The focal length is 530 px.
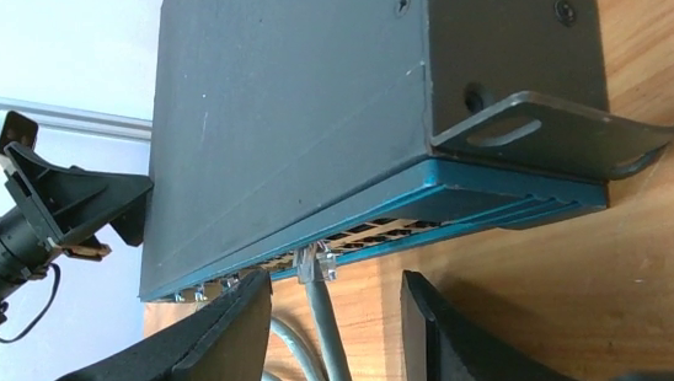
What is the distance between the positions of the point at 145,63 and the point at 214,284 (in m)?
0.58

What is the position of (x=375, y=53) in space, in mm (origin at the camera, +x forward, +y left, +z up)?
(103, -8, 26)

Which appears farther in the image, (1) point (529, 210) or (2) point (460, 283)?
(2) point (460, 283)

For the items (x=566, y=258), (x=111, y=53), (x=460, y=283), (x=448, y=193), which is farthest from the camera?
(x=111, y=53)

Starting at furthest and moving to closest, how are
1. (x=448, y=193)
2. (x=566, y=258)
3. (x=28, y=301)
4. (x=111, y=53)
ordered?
1. (x=28, y=301)
2. (x=111, y=53)
3. (x=566, y=258)
4. (x=448, y=193)

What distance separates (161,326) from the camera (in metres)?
0.63

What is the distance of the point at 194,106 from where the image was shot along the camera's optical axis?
0.949 feet

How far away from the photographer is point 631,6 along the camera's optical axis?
10.1 centimetres

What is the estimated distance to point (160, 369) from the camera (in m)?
0.08

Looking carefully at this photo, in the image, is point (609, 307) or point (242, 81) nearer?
point (609, 307)

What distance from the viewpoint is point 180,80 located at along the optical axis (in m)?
0.35

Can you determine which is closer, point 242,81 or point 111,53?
point 242,81

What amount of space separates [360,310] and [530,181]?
0.11 meters

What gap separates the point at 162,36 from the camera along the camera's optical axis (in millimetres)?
491

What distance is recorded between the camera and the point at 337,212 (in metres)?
0.11

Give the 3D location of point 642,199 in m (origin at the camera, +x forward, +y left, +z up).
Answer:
(0.094, -0.056, -0.002)

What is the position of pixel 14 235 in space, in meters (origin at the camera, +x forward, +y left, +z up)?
(0.457, 0.275, -0.039)

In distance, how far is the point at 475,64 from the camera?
8.9cm

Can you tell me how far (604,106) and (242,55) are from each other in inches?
5.39

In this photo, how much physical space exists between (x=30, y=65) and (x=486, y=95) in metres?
0.82

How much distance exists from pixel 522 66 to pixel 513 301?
56 millimetres

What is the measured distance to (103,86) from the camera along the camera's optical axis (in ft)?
2.69
